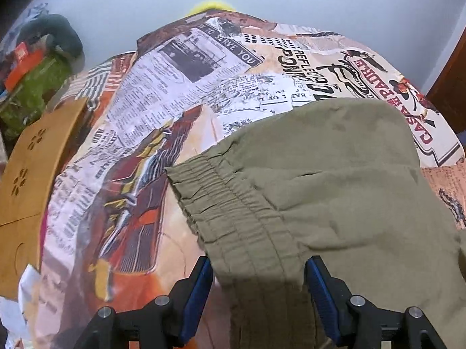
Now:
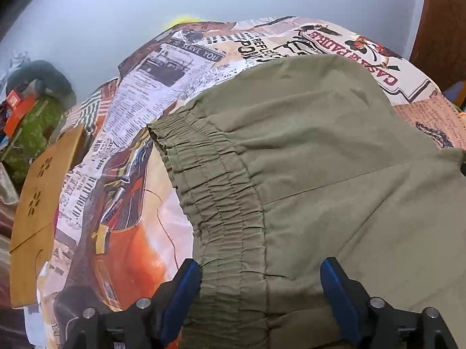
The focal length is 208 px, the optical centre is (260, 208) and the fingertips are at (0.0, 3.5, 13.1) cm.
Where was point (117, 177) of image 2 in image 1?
[120, 195]
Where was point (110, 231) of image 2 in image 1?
[113, 271]
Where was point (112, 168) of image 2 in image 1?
[115, 181]
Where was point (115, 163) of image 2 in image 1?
[120, 175]
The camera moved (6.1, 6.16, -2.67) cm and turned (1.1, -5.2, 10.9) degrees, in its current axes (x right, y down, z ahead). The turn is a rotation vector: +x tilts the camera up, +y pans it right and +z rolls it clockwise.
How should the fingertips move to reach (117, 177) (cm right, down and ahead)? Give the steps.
Match in image 1: (120, 195)
Lens distortion: too large to triangulate
Depth by eye ≈ 24.2 cm
Right of the camera ≈ -20.5 cm
Down from the camera ≈ -4.4 cm
Offset = (right, down, depth) − fingertips = (-20.5, -4.4, 24.2) − (0.0, 3.5, 13.1) = (-20.5, -7.9, 11.1) cm
Between the fingers? no
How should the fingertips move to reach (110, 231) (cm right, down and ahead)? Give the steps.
Match in image 1: (113, 271)
Lens distortion: too large to triangulate
Depth by eye ≈ 19.4 cm
Right of the camera ≈ -17.5 cm
Down from the camera ≈ 2.7 cm
Offset = (right, down, depth) − fingertips = (-17.5, 2.7, 19.4) − (0.0, 3.5, 13.1) = (-17.5, -0.8, 6.3) cm
Between the fingers? no
